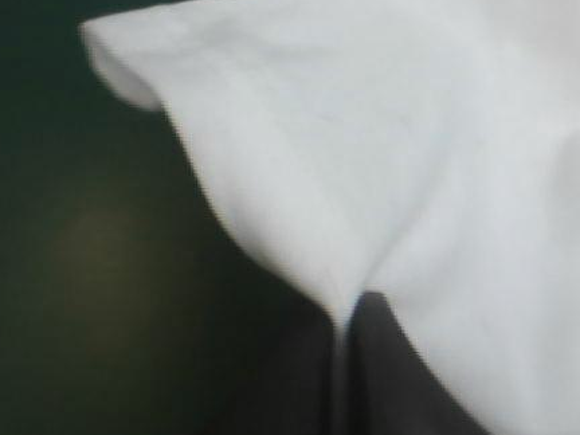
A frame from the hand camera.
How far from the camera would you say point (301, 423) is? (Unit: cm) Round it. It's roughly 8 centimetres from the lens.
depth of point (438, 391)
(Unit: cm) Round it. I'd estimate 9 centimetres.
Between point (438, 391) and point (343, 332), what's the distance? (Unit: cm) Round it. Looks like 2 centimetres.
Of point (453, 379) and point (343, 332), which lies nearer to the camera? Point (343, 332), it seems.
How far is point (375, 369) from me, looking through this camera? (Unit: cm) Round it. 9 centimetres from the camera.
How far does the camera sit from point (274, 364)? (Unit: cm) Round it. Estimated at 9 centimetres.
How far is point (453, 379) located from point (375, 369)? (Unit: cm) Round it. 8 centimetres
